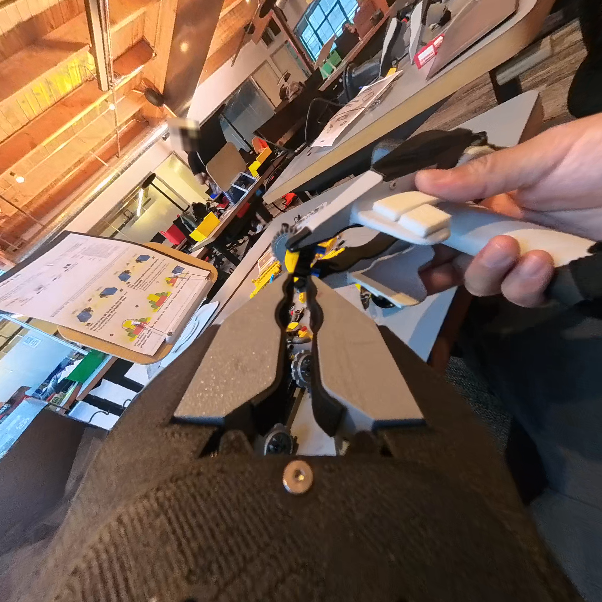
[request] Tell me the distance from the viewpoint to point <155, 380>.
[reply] ~7.4 centimeters
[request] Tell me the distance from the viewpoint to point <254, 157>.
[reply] ~465.9 centimeters
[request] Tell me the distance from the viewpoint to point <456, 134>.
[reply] ~14.8 centimeters
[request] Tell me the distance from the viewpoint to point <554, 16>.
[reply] ~68.5 centimeters
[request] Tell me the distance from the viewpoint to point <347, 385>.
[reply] ~7.3 centimeters
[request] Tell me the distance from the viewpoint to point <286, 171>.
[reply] ~90.9 centimeters
